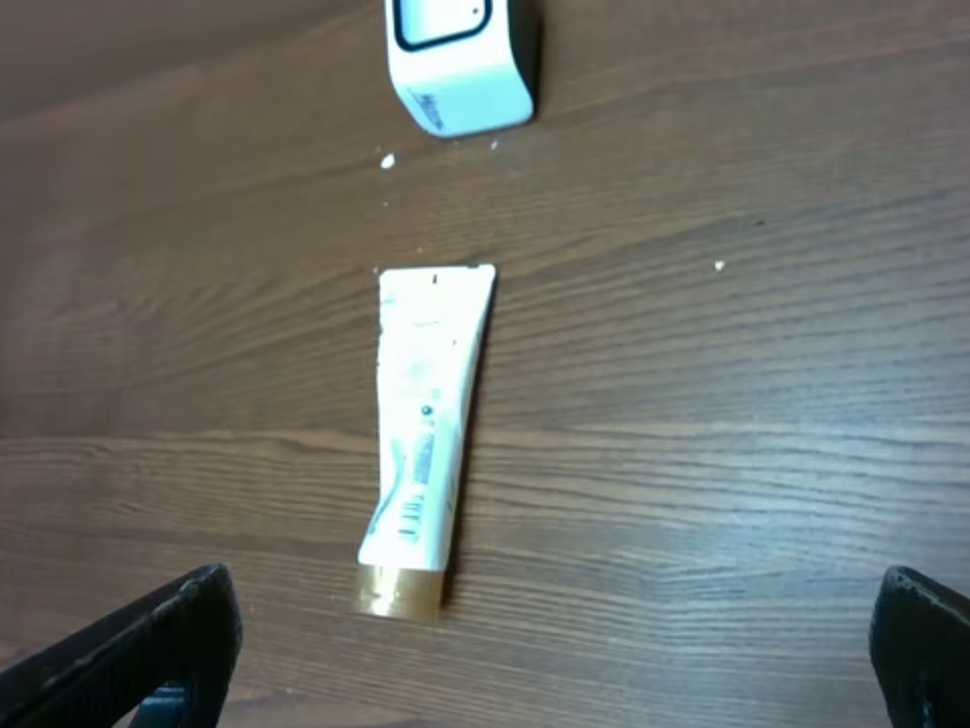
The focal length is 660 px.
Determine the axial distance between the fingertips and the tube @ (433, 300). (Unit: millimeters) approximately 327 mm
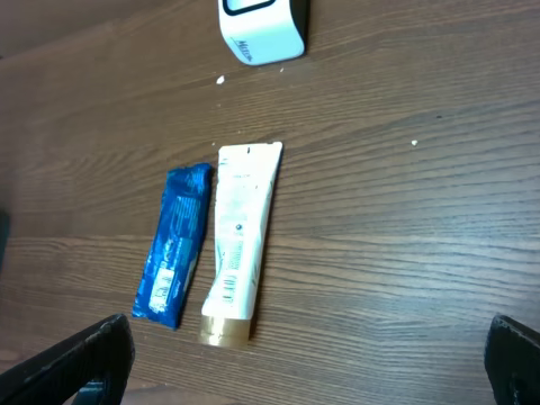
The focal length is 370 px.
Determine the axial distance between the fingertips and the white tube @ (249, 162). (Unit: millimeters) approximately 311 mm
